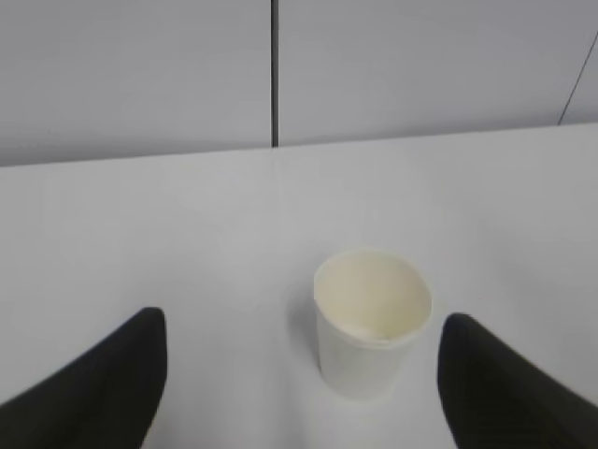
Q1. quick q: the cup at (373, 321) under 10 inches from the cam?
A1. no

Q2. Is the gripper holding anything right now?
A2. No, the gripper does not appear to be holding anything.

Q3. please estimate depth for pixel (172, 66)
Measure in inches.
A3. 18.8

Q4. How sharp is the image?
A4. Somewhat soft and blurry.

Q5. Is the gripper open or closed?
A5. The gripper is open, with a wide gap between its two dark fingers.

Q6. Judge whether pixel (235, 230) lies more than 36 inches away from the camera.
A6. no

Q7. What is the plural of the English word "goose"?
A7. Geese.

